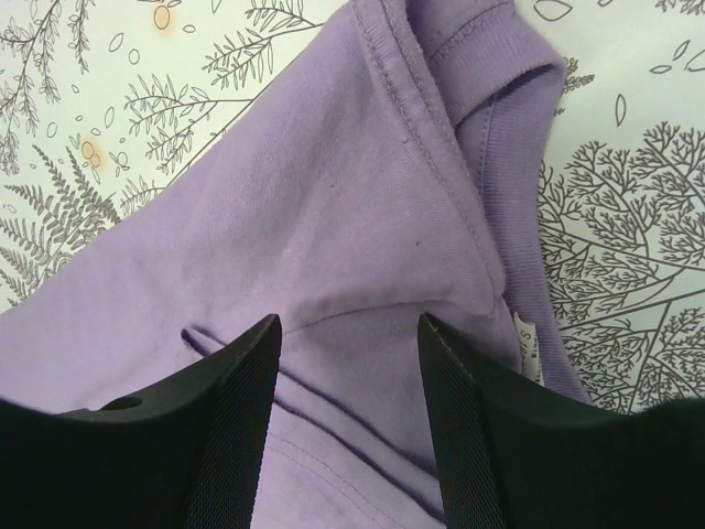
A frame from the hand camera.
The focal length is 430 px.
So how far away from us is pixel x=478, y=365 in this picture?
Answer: 9.8 centimetres
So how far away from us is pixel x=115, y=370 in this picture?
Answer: 26.4 centimetres
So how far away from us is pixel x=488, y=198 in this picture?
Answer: 14.2 centimetres
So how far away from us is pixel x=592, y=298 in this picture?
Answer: 12.7 centimetres
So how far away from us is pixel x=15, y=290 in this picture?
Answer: 27.3 centimetres
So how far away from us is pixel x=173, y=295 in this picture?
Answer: 22.2 centimetres
